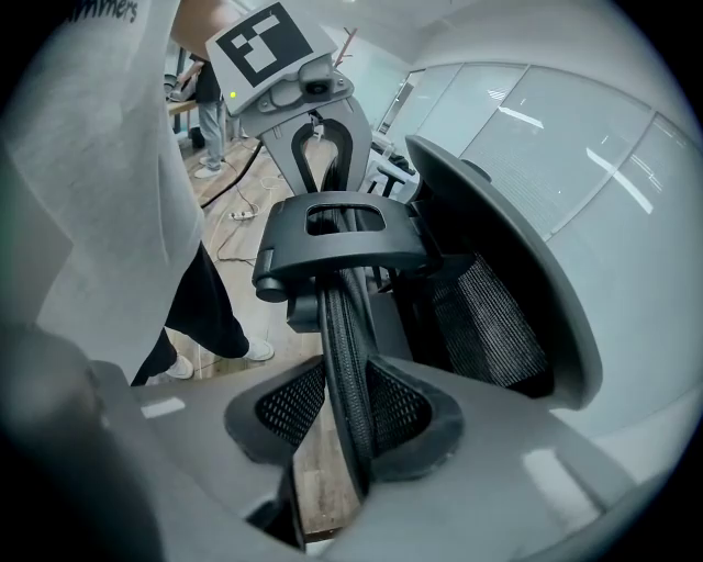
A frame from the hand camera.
1. Does point (214,183) sit beyond the 90 centimetres mark from the camera?
a) No b) Yes
b
2. I need to know: is point (414,132) over 70 centimetres from the camera?
a) No b) Yes
b
3. Work out how far point (343,133) is from the camera's viewpoint.
a) 57 centimetres b) 27 centimetres c) 13 centimetres d) 119 centimetres
c
4. So how far is point (263,223) from point (414,132)?
a) 55 centimetres b) 236 centimetres c) 89 centimetres d) 145 centimetres
b
